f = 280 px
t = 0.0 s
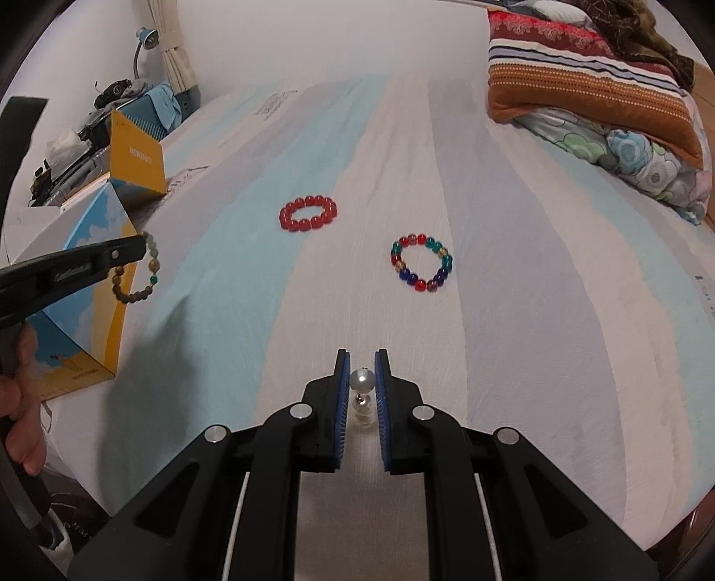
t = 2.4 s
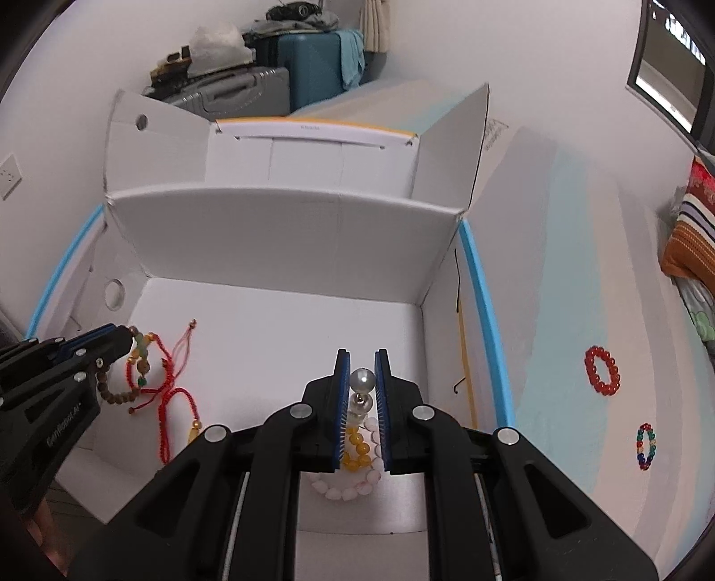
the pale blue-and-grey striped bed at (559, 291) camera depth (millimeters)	332
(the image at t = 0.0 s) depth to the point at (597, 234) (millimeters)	279
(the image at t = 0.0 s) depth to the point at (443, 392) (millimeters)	174
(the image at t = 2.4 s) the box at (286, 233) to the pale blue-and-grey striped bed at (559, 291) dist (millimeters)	371
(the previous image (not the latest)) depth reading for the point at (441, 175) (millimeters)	376
